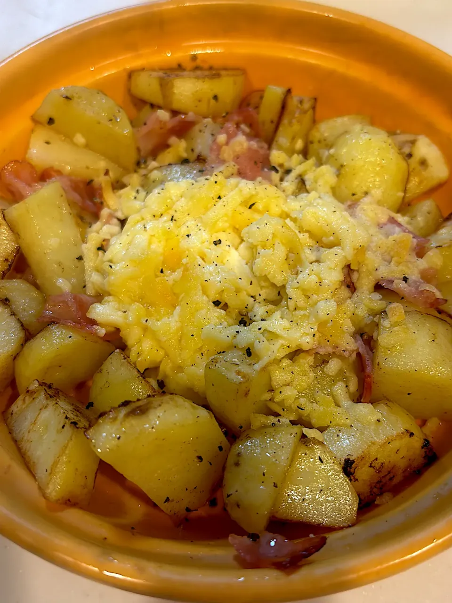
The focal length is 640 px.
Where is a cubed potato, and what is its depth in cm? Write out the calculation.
Pixel: (164, 449)
Opposite edges: (101, 417), (219, 478)
Apparent size = √((219 − 101)² + (478 − 417)²) = 133 px
Real size ≈ 3.5 cm
Depth = focal length × real size ÷ apparent size = 640 × 3.5 ÷ 133 = 16.8 cm
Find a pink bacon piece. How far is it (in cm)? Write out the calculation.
Pixel: (275, 550)
Opposite edges: (236, 550), (324, 544)
Apparent size = √((324 − 236)² + (550 − 544)²) = 88 px
Real size ≈ 2.2 cm
Depth = focal length × real size ÷ apparent size = 640 × 2.2 ÷ 88 = 16.0 cm
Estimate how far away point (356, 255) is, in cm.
21.4
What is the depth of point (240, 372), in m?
0.181
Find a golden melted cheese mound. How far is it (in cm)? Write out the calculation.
Pixel: (246, 275)
Opposite edges: (89, 287), (429, 260)
Apparent size = √((429 − 89)² + (287 − 260)²) = 341 px
Real size ≈ 11.3 cm
Depth = focal length × real size ÷ apparent size = 640 × 11.3 ÷ 341 = 21.2 cm
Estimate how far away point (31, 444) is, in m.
0.179
